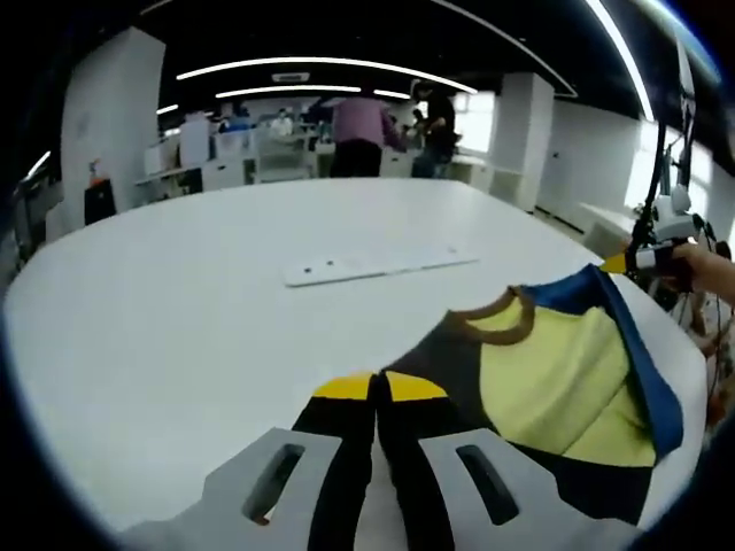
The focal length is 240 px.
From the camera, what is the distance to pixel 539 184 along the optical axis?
3559 millimetres

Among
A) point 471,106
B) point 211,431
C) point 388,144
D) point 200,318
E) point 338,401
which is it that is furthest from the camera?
point 471,106

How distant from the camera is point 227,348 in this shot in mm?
185

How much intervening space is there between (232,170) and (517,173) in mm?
3826

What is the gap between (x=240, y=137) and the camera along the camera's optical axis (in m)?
1.620

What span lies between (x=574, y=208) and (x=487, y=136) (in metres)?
2.218

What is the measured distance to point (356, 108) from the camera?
163.0 cm

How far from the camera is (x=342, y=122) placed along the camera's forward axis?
167.3 cm

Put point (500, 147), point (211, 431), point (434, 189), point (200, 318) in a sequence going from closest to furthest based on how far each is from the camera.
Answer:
1. point (211, 431)
2. point (200, 318)
3. point (434, 189)
4. point (500, 147)

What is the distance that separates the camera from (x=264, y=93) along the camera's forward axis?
434.3cm

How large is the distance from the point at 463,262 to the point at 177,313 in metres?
0.396

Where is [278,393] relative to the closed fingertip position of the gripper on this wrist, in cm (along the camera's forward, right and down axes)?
(3.5, -7.3, 4.4)

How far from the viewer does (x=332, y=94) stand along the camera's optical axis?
15.945 ft

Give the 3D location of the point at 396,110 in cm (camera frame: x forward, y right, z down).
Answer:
(504.7, 48.3, -389.6)

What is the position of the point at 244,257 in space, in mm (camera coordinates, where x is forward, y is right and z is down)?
(320, -195, -18)

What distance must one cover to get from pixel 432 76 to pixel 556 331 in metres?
5.829

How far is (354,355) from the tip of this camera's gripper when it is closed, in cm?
8.2

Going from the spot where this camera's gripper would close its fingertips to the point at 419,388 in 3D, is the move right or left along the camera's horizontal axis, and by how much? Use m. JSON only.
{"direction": "right", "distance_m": 0.020}

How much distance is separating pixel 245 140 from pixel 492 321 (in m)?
2.210

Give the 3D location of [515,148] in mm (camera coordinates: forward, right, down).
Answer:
(3366, 2401, -2111)

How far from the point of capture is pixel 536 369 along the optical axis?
0.599 feet

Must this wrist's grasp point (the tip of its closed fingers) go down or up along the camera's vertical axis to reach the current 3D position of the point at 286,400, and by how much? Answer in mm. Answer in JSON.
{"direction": "down", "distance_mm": 47}

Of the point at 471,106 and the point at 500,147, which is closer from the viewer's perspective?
the point at 500,147

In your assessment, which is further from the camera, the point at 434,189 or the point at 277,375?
the point at 434,189

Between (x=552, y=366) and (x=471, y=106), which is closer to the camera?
(x=552, y=366)

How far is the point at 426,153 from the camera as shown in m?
2.096

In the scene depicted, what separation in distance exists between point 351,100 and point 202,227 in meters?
1.816
